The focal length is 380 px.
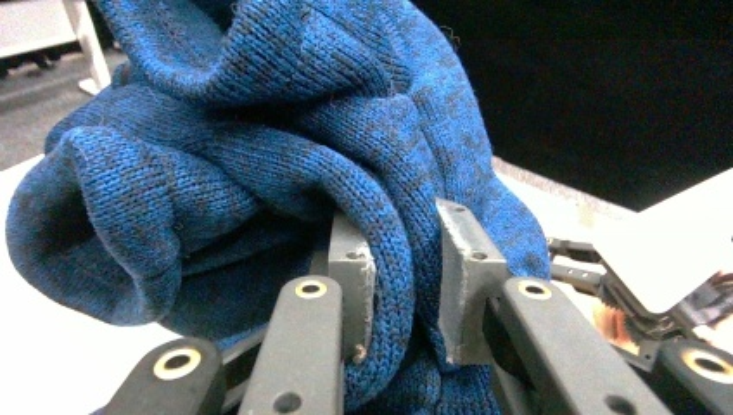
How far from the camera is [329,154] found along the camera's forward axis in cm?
8.6

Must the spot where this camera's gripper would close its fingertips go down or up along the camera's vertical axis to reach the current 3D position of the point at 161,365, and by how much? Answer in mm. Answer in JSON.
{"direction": "down", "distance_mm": 17}

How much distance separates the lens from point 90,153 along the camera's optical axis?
74 millimetres

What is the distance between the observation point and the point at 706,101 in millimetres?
514

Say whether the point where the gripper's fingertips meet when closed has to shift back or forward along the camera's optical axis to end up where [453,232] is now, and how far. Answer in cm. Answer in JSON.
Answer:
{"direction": "back", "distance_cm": 2.6}

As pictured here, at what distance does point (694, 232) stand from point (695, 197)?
22 millimetres

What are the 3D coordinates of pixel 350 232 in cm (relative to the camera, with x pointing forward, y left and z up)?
(8.7, 0.3, -0.6)

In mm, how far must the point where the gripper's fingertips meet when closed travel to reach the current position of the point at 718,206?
207

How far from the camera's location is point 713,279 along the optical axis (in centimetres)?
20.0

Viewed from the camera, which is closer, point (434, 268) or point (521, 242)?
point (434, 268)

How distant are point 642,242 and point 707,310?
0.169 feet

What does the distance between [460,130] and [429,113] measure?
18mm

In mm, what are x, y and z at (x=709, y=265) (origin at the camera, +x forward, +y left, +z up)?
(197, -183, -31)

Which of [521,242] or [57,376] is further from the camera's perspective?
[57,376]

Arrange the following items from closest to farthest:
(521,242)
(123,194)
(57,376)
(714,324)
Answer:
1. (123,194)
2. (521,242)
3. (714,324)
4. (57,376)

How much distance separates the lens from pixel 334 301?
6.8 centimetres

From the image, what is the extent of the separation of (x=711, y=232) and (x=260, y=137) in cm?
24.3

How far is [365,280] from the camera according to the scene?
78 mm

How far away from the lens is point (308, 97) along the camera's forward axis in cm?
8.7

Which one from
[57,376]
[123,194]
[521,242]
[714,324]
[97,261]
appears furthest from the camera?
[57,376]

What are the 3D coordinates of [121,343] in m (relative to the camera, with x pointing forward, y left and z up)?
(0.270, 0.177, -0.099)

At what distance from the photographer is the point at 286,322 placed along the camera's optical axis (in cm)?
6.2

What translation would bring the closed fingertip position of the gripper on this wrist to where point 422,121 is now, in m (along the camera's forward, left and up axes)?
(0.000, -0.007, 0.032)

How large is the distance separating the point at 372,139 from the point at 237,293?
2.51 inches

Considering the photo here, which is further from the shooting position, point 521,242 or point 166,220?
point 521,242

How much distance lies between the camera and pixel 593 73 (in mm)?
583

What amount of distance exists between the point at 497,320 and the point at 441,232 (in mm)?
26
